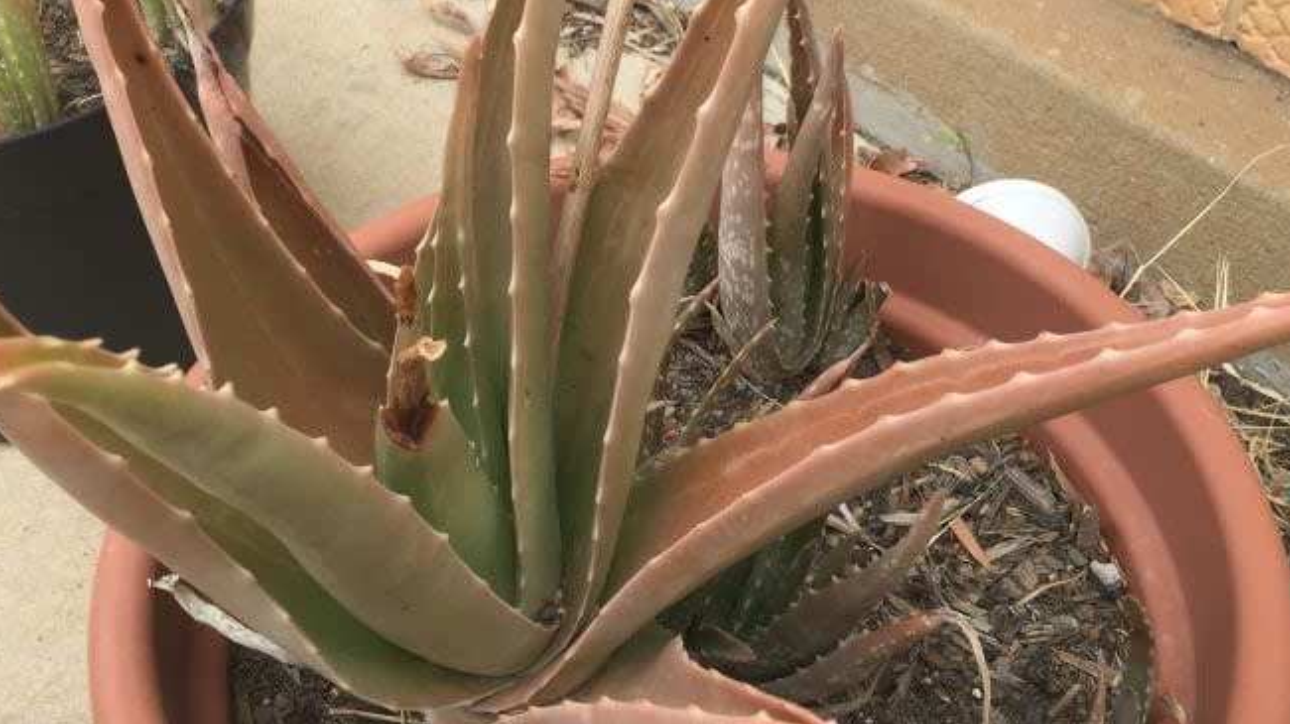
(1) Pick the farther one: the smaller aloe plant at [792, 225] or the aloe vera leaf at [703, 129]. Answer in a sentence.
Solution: Between the smaller aloe plant at [792, 225] and the aloe vera leaf at [703, 129], the more distant from the lens is the smaller aloe plant.
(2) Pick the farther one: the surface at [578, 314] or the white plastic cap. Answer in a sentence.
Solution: Between the surface at [578, 314] and the white plastic cap, the more distant from the lens is the white plastic cap.
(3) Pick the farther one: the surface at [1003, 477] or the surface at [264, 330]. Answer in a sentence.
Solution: Between the surface at [1003, 477] and the surface at [264, 330], the more distant from the lens is the surface at [1003, 477].
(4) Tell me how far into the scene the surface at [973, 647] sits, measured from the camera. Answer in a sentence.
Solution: From the lens, the surface at [973, 647] is about 36.9 inches away.
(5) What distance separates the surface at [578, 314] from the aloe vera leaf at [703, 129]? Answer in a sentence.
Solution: The segment joining the surface at [578, 314] and the aloe vera leaf at [703, 129] has a length of 4.7 inches.
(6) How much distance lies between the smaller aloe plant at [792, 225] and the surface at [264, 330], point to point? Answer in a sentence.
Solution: Going straight from the smaller aloe plant at [792, 225] to the surface at [264, 330] covers 9.3 inches.
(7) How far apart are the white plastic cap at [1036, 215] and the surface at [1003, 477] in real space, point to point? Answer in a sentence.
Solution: The actual distance between the white plastic cap at [1036, 215] and the surface at [1003, 477] is close to 7.6 inches.
